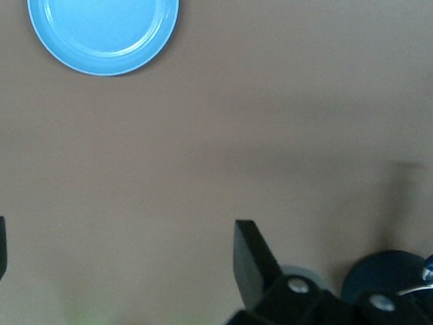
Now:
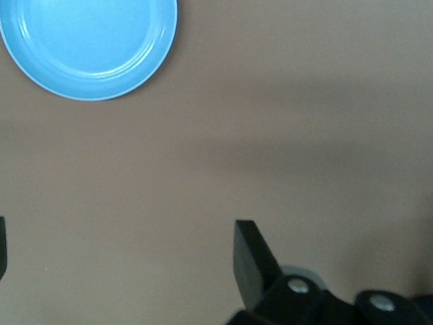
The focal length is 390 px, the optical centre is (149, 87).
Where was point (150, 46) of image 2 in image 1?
[155, 31]
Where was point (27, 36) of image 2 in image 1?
[51, 20]
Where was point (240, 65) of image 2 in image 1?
[231, 48]
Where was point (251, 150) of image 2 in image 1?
[239, 122]
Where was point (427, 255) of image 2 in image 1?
[389, 215]
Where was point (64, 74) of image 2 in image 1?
[82, 54]
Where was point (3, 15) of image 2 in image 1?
[32, 2]
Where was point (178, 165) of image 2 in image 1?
[176, 134]
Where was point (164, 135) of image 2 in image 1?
[165, 107]
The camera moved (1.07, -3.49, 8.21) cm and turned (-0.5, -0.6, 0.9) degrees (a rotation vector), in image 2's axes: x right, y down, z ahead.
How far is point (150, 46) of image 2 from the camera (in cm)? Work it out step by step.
In image 1: (155, 31)
Lens distortion: small
With the camera's turn undone = (155, 31) rotated by (0.5, 0.6, -0.9) degrees = (158, 27)
Shift in y = 27 - 46 = -19 px
Pixels from centre = 27 - 87 = -60 px
Depth = (focal length * move down - pixels from centre * move ahead) / shift = (390 * (-3.49) - (-60) * 8.21) / (-19) = (-1361.1 - (-492.6)) / (-19) = -868.5 / (-19) = 45.7 cm
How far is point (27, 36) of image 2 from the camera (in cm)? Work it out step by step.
In image 1: (51, 20)
Lens distortion: small
With the camera's turn undone = (51, 20) rotated by (0.5, 0.6, -0.9) degrees = (54, 18)
Shift in x = 54 - 27 = 27 px
Pixels from centre = 54 - 149 = -95 px
Depth = (focal length * move right - pixels from centre * move ahead) / shift = (390 * 1.07 - (-95) * 8.21) / 27 = (417.3 - (-779.95)) / 27 = 1197.25 / 27 = 44.3 cm
